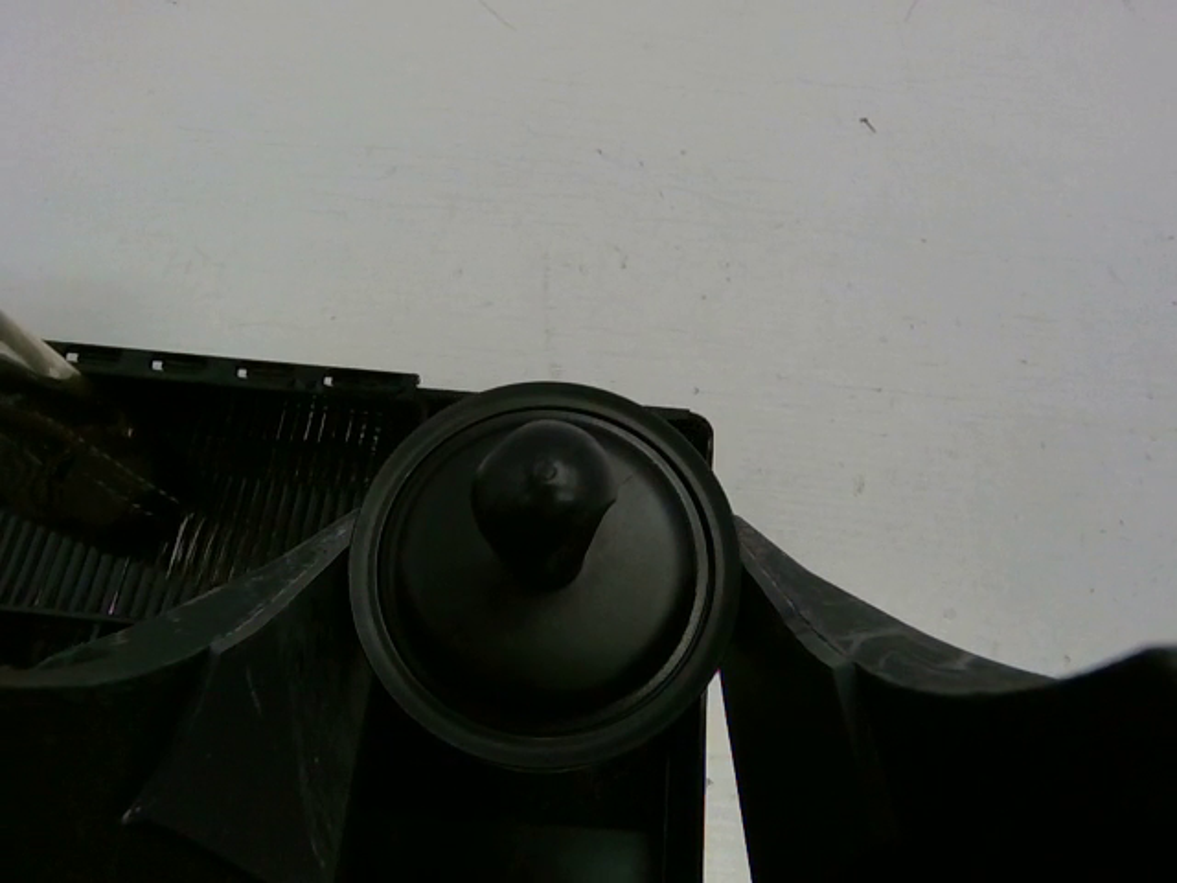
### Looking at the picture, what's the actual width of the squat bottle in centimeters?
5.7 centimetres

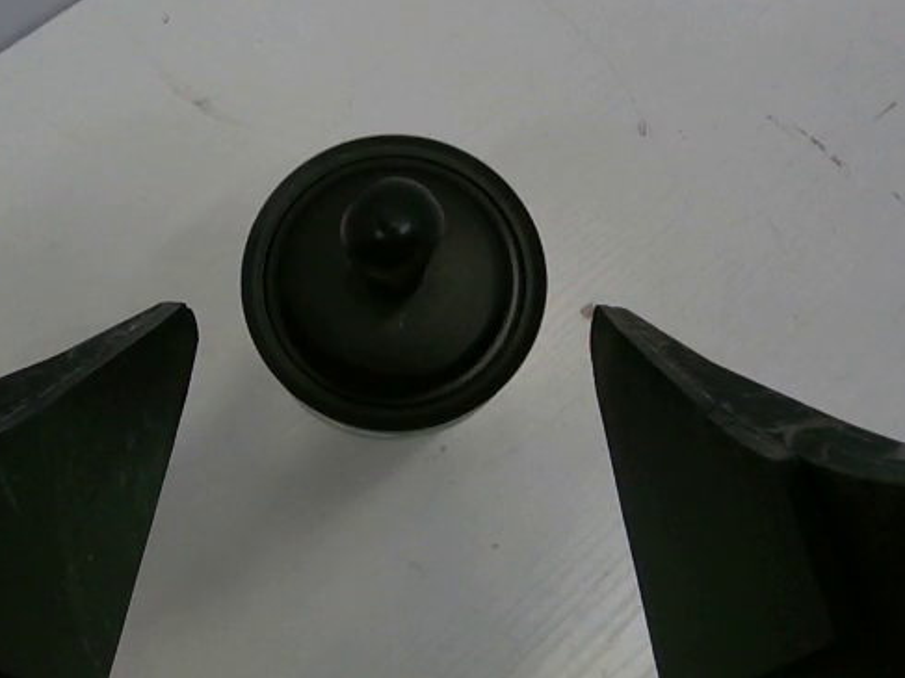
### Looking at the picture, what's the actual width of the squat condiment bottle in centimeters?
6.0 centimetres

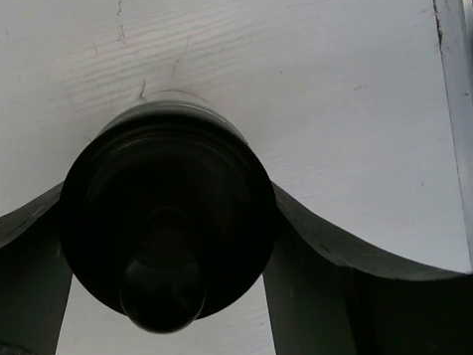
### Looking at the picture, what's the actual width of the black-capped bottle in centimeters?
6.0 centimetres

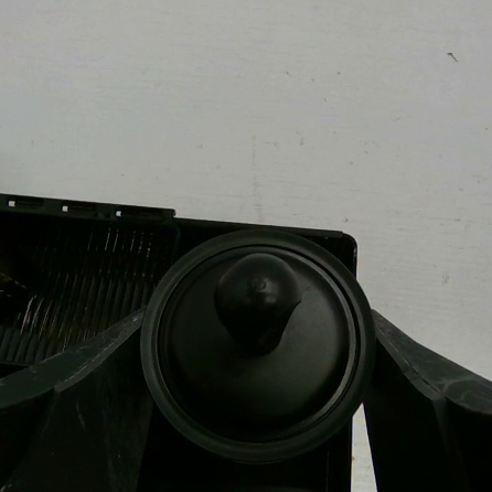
### Looking at the picture, what's the actual width of the wide round black cap in centimeters?
5.8 centimetres

